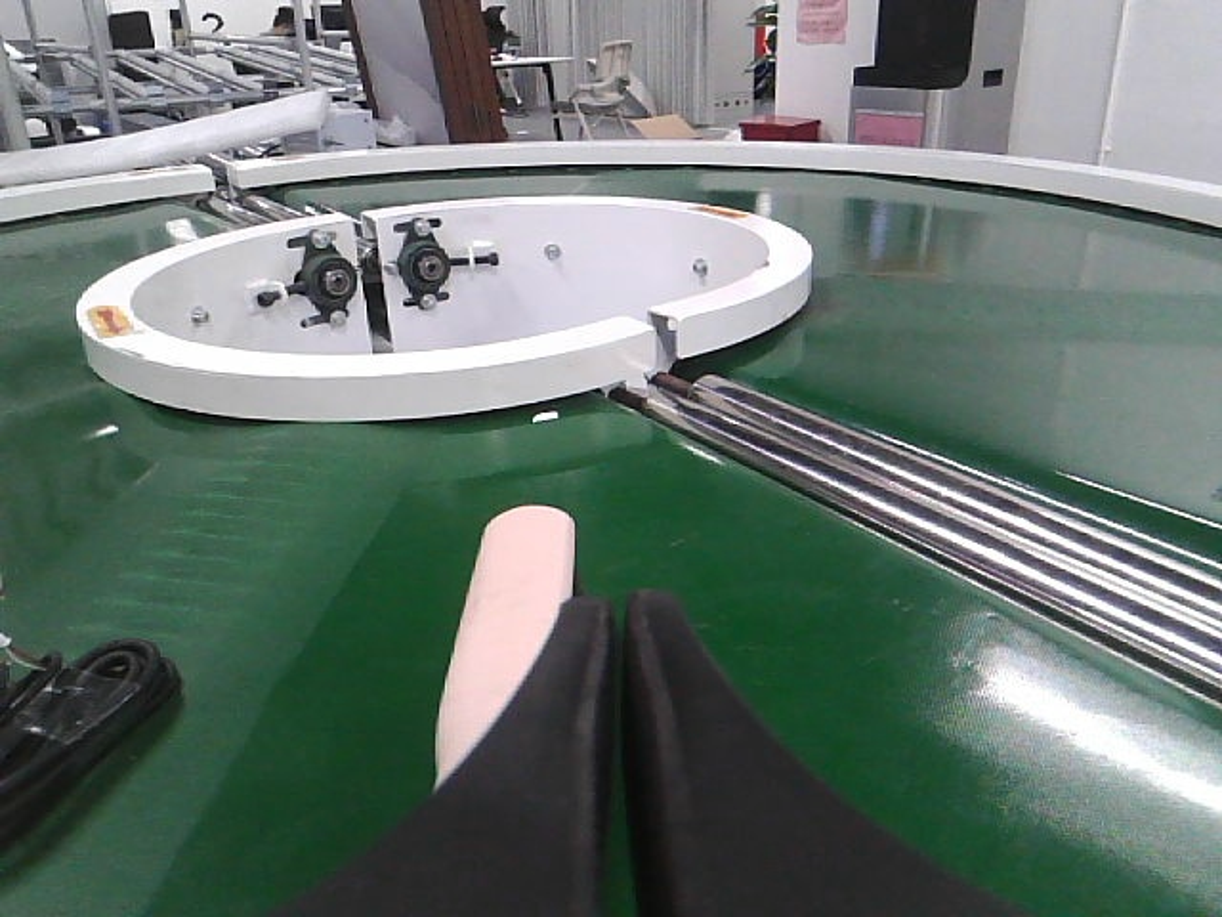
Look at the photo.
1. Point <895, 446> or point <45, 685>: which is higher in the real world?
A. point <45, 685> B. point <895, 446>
A
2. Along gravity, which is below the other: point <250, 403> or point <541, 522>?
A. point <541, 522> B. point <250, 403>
B
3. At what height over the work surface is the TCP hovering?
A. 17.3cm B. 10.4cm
A
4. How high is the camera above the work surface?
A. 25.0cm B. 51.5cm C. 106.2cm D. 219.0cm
A
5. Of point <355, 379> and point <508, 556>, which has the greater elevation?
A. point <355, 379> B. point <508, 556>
B
